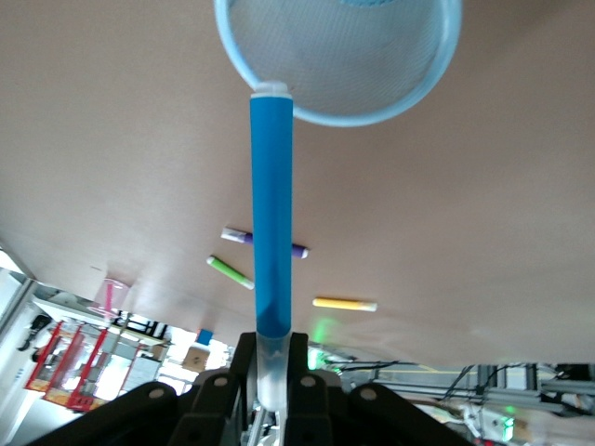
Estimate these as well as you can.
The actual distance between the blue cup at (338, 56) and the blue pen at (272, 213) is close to 104 mm.
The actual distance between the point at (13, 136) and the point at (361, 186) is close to 445 mm.
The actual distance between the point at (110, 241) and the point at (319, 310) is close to 477 mm.
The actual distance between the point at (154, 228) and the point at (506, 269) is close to 540 mm.
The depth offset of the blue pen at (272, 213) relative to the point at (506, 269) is -316 mm.
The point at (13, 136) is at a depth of 457 mm.
